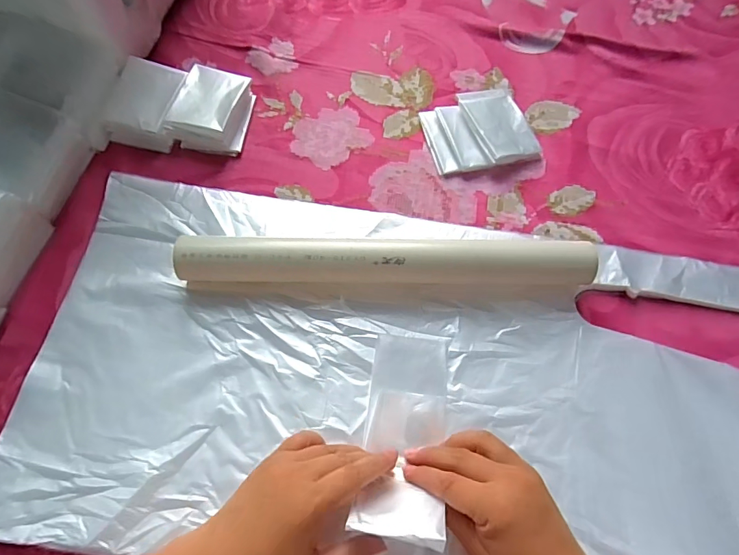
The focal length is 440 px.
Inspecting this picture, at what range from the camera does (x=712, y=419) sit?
0.356 m

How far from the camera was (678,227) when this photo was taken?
436mm

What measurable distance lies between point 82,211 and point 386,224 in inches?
11.52

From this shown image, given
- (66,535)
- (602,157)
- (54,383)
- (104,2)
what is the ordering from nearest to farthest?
1. (66,535)
2. (54,383)
3. (104,2)
4. (602,157)

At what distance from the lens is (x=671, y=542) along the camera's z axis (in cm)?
32.3

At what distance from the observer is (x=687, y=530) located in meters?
0.326

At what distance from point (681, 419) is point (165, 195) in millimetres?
500

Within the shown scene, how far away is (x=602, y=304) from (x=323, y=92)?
0.369 m

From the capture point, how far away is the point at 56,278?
389 millimetres

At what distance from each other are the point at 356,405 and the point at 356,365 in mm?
32

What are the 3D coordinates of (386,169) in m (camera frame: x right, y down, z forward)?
(0.017, -0.113, 0.457)

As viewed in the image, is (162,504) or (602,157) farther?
(602,157)

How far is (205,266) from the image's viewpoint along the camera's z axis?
368mm

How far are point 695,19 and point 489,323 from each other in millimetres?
512

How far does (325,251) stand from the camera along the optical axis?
36.6cm

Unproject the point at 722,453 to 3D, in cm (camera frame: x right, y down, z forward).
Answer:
(28.0, 14.0, 34.5)

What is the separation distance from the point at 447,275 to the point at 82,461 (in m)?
0.325

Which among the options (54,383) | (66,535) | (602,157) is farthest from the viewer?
(602,157)

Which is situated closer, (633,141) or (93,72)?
(93,72)

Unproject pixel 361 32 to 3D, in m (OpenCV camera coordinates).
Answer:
(-0.010, -0.300, 0.535)

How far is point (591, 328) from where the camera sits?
0.386m

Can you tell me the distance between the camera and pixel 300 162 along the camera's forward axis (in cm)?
45.9
